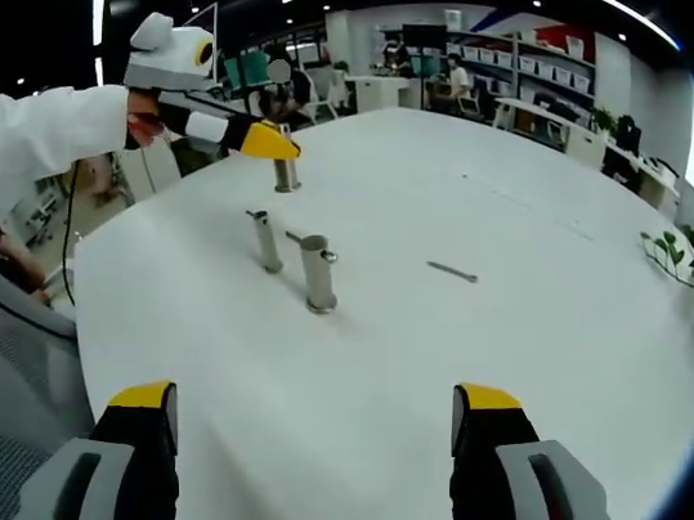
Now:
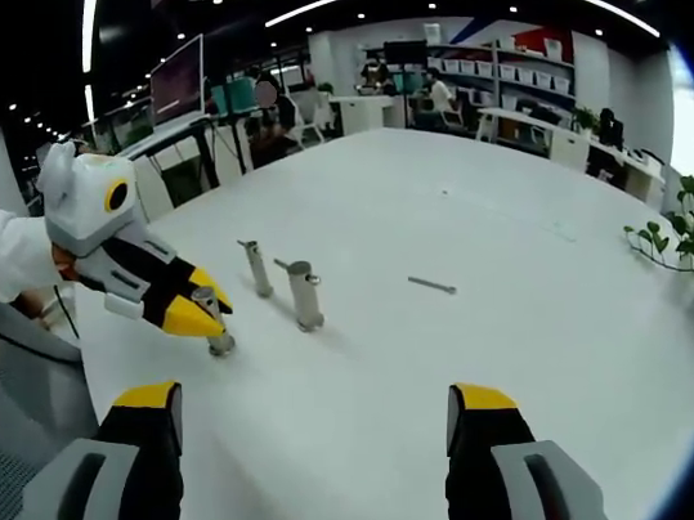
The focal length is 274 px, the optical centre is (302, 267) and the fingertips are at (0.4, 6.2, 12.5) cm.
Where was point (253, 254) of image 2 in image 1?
[262, 225]
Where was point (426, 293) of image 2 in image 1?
[443, 279]
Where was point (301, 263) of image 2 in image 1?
[317, 237]
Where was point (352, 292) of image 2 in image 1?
[367, 273]
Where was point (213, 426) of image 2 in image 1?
[210, 413]
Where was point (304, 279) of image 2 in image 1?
[319, 256]
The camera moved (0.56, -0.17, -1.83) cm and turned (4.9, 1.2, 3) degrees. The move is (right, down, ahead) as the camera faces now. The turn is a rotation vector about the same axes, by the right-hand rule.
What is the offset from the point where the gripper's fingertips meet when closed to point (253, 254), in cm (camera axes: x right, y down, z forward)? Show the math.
In image 1: (262, 225)
Lens distortion: small
Corrected for the turn = (262, 225) rotated by (-4.9, -1.2, -3) degrees = (255, 251)
Shift in y = 251 - 254 = -3 px, too small to triangulate
Depth ≈ 25.5 cm
Right of the camera = (x - centre x) * depth / focal length = (253 - 302) * 25.5 / 274 = -4.6 cm
Down from the camera = (y - centre y) * depth / focal length = (254 - 267) * 25.5 / 274 = -1.2 cm
Offset = (right, down, depth) - fingertips = (-4.6, -1.2, 25.5) - (0.4, 6.2, 12.5) = (-5.0, -7.4, 13.0) cm
Would the fingertips close on that exact spot? no
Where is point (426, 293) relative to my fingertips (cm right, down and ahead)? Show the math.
In image 1: (443, 279)
Lens distortion: too large to triangulate
Depth ≈ 25.3 cm
Right of the camera ≈ 12.4 cm
Down from the camera ≈ 2.6 cm
Offset = (right, down, depth) - fingertips = (12.4, 2.6, 25.3) - (0.4, 6.2, 12.5) = (12.0, -3.6, 12.8) cm
Would the fingertips close on that exact spot? no
